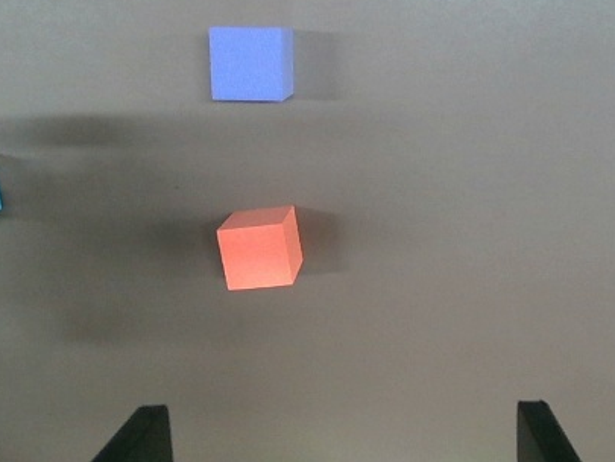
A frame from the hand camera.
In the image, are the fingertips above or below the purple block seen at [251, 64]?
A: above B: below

B

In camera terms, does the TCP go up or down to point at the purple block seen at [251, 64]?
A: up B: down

A

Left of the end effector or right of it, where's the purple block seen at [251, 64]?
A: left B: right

A

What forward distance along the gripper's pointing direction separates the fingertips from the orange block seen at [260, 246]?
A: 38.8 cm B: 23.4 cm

A

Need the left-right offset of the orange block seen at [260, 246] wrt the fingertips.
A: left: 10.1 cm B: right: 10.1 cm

A

